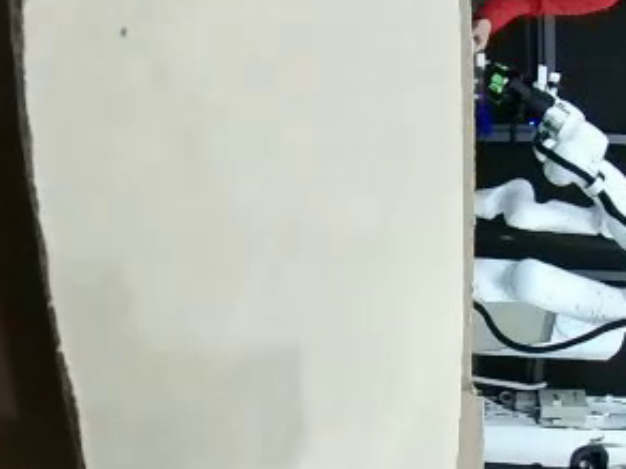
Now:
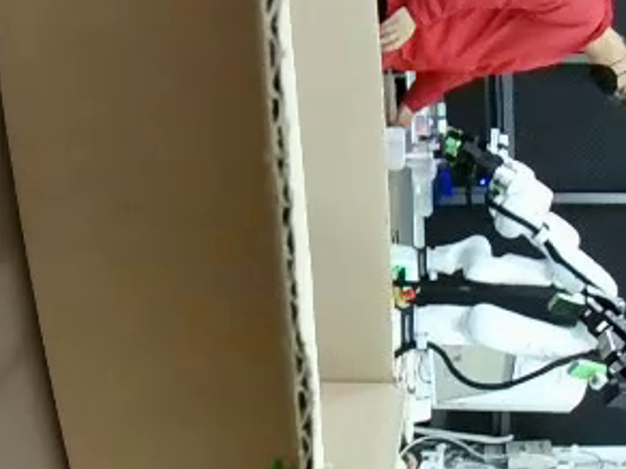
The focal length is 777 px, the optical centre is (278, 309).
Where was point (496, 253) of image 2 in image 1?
[540, 199]
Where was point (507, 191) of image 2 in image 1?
[558, 135]
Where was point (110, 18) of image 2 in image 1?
out of view
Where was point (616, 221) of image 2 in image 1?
out of view
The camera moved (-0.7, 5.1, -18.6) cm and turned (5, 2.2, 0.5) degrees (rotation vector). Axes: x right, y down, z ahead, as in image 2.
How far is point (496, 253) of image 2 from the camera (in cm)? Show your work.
Same point in image 1: (540, 199)
Lens distortion: too large to triangulate
Depth ≈ 289.9 cm
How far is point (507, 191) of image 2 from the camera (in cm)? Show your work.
Same point in image 1: (558, 135)
Lens distortion: too large to triangulate
Depth ≈ 210.8 cm
